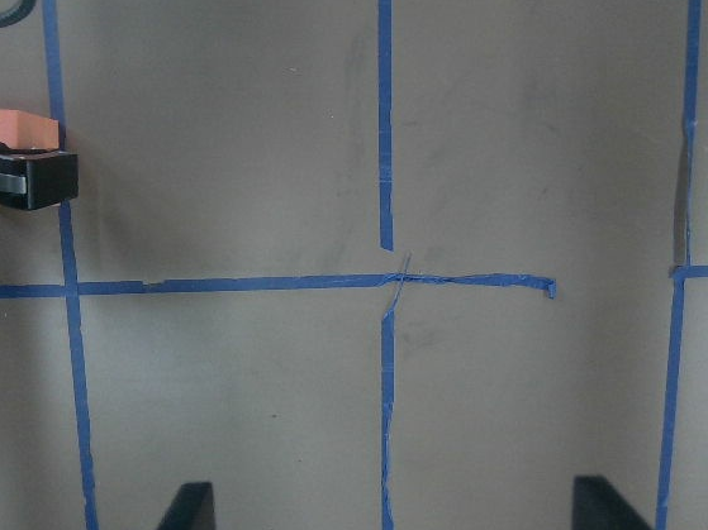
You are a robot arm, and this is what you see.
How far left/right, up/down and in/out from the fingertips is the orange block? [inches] left: 8.9, then up: 5.2, then forward: 9.0
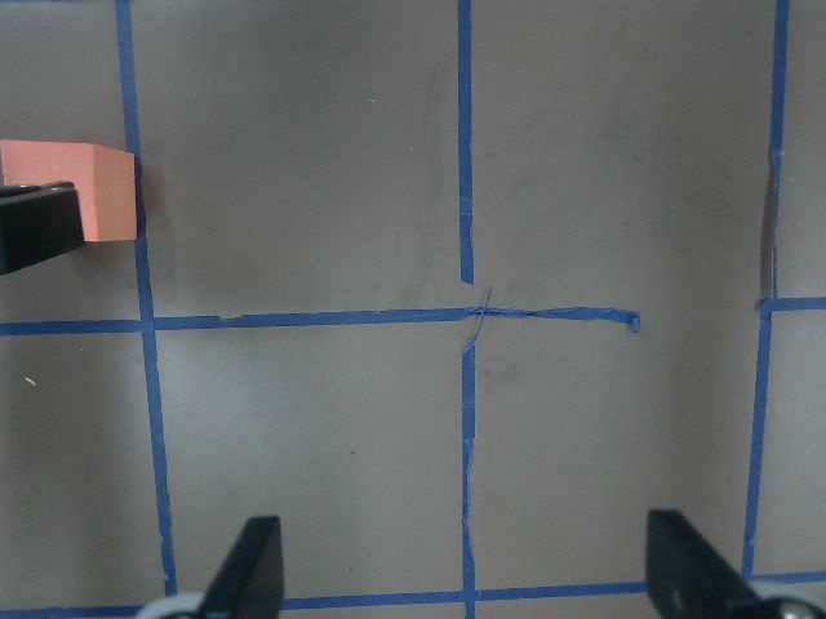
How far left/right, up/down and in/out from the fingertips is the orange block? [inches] left: 8.6, then up: 4.9, then forward: 9.5
